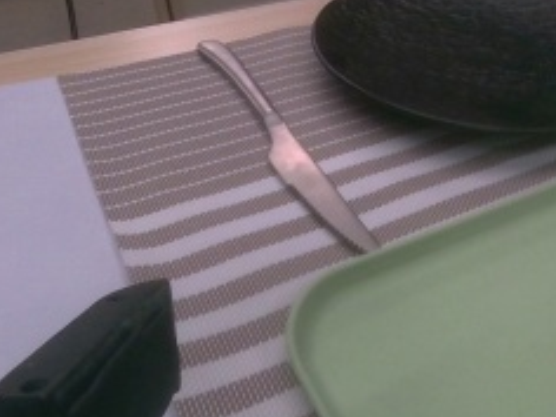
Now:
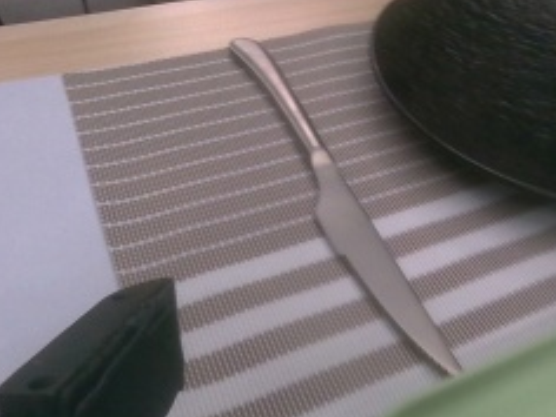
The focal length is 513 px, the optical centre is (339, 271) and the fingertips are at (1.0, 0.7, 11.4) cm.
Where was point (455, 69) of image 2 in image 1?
[388, 49]
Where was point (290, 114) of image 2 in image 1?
[248, 91]
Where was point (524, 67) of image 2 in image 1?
[448, 45]
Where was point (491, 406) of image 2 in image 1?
[411, 279]
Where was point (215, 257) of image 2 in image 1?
[185, 194]
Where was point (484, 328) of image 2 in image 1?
[408, 229]
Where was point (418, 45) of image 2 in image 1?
[355, 33]
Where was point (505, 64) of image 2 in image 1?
[431, 44]
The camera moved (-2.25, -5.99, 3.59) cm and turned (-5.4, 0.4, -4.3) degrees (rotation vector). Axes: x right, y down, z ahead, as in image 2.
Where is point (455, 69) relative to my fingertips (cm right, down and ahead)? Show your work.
Match in image 1: (388, 49)
Lens distortion: small
Corrected for the turn = (388, 49) rotated by (5.4, -0.4, 4.3) degrees = (406, -6)
Parallax in y = -6 - 69 = -75 px
Pixels from centre = -6 - 271 = -277 px
Depth = (focal length · move down - pixels from centre · move ahead) / parallax = (513 · (-5.99) - (-277) · 3.59) / (-75) = (-3072.87 - (-994.43)) / (-75) = -2078.44 / (-75) = 27.7 cm
Right of the camera = (x - centre x) · depth / focal length = (455 - 339) · 27.7 / 513 = 6.3 cm
Down from the camera = (y - centre y) · depth / focal length = (69 - 271) · 27.7 / 513 = -10.9 cm
From the fingertips = (right, down, depth) - fingertips = (6.3, -10.9, 27.7) - (1.0, 0.7, 11.4) = (5.3, -11.6, 16.3) cm
Would closing now pinch that exact spot? no
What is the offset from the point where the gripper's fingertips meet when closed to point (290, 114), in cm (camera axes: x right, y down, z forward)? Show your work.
Match in image 1: (248, 91)
Lens distortion: small
Corrected for the turn = (248, 91) rotated by (5.4, -0.4, 4.3) degrees = (257, 28)
Parallax in y = 28 - 114 = -86 px
Pixels from centre = 28 - 271 = -243 px
Depth = (focal length · move down - pixels from centre · move ahead) / parallax = (513 · (-5.99) - (-243) · 3.59) / (-86) = (-3072.87 - (-872.37)) / (-86) = -2200.5 / (-86) = 25.6 cm
Right of the camera = (x - centre x) · depth / focal length = (290 - 339) · 25.6 / 513 = -2.4 cm
Down from the camera = (y - centre y) · depth / focal length = (114 - 271) · 25.6 / 513 = -7.8 cm
From the fingertips = (right, down, depth) - fingertips = (-2.4, -7.8, 25.6) - (1.0, 0.7, 11.4) = (-3.4, -8.5, 14.2) cm
Would closing now pinch that exact spot? no
